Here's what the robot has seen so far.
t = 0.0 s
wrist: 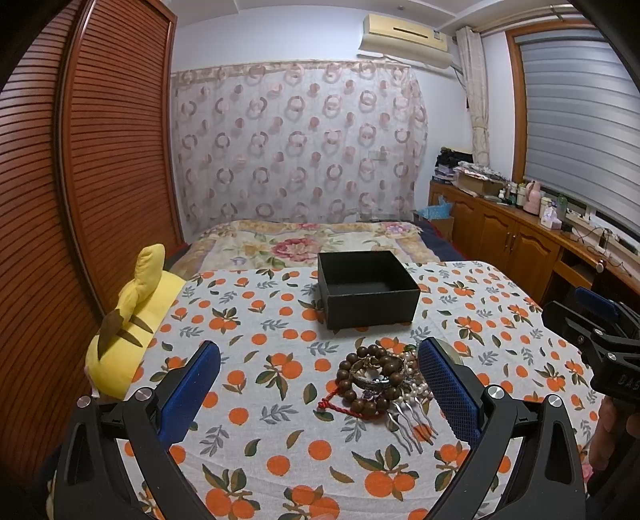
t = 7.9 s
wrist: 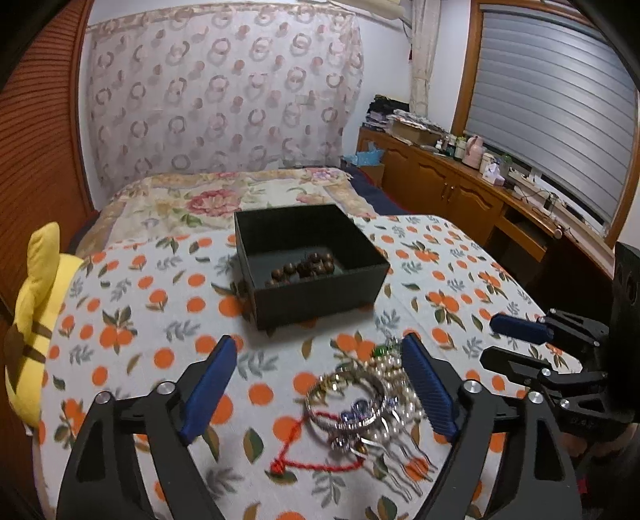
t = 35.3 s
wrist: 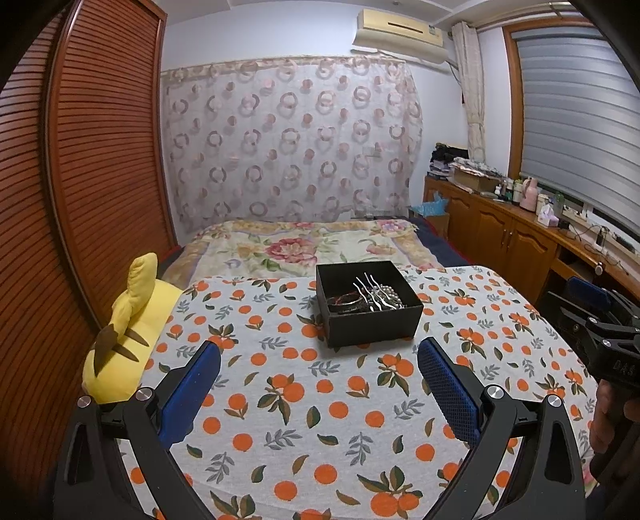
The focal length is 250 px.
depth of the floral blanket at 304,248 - 124 cm
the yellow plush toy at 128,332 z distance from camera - 42 cm
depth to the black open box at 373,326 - 30 cm
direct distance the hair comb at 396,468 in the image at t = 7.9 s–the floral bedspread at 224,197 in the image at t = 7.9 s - 115 cm
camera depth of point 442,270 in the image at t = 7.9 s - 33 cm
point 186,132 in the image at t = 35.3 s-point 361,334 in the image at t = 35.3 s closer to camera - point 361,334 in the image at t = 35.3 s
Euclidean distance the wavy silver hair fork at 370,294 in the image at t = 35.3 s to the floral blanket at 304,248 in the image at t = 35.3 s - 90 cm
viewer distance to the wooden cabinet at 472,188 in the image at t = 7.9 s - 120 cm
